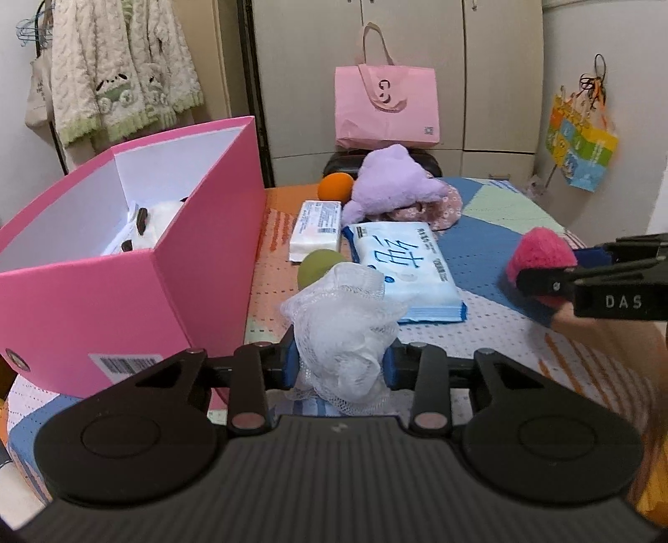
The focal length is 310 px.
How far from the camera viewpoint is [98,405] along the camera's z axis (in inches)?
2.04

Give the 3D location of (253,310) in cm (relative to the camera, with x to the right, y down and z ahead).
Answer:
(-6.2, 3.9, 22.3)

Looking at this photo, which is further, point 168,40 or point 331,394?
point 168,40

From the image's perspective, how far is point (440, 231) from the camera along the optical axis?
0.30 m

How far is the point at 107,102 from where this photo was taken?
0.60 metres

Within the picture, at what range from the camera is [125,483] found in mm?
33

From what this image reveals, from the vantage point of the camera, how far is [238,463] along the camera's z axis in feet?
0.15

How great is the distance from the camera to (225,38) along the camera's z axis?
0.89m

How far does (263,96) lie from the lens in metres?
0.92

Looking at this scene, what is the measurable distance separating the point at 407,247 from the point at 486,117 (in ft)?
3.22

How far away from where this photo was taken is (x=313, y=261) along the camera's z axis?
21.5 cm

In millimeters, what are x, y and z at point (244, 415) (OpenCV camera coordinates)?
(-21, 36, 62)

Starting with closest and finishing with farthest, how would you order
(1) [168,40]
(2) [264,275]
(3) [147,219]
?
1. (3) [147,219]
2. (2) [264,275]
3. (1) [168,40]

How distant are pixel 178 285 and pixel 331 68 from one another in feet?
3.20

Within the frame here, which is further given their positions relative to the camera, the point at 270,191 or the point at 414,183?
the point at 270,191

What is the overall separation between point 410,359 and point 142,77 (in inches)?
40.91

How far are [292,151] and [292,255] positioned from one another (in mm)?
863

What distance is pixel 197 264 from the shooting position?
0.13 metres

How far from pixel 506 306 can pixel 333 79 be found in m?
0.93

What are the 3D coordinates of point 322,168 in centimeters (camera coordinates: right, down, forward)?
(-5.1, -31.3, 106.5)

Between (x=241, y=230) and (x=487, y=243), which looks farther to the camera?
(x=487, y=243)

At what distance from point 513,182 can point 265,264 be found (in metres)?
1.17

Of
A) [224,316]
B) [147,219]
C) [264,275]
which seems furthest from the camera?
[264,275]
